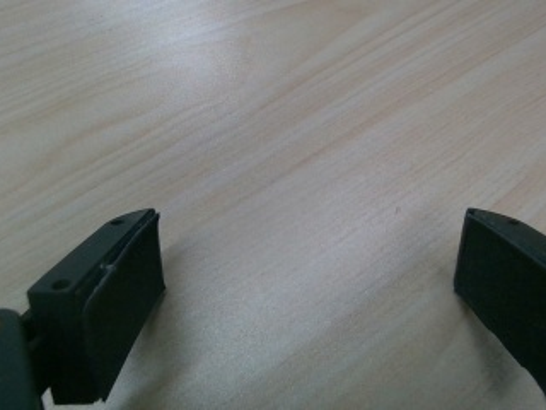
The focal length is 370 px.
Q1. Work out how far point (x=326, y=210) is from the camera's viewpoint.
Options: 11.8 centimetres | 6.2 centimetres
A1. 11.8 centimetres

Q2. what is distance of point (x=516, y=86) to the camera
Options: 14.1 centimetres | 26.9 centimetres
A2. 14.1 centimetres

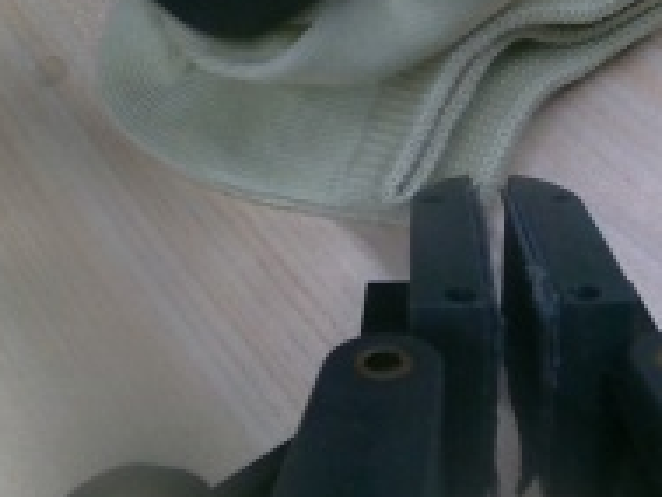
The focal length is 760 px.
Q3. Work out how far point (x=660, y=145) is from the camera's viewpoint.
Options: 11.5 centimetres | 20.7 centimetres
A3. 11.5 centimetres

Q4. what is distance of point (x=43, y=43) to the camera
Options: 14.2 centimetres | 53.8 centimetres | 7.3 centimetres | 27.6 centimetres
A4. 14.2 centimetres

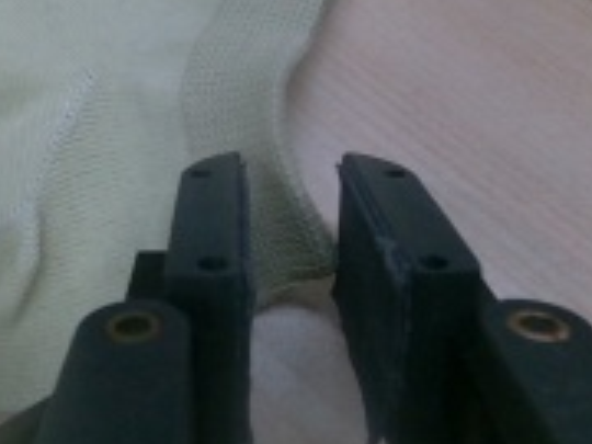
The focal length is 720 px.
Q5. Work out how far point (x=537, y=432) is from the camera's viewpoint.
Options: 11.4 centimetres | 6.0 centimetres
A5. 6.0 centimetres

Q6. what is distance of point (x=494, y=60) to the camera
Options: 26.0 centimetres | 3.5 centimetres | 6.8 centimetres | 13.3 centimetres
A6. 13.3 centimetres

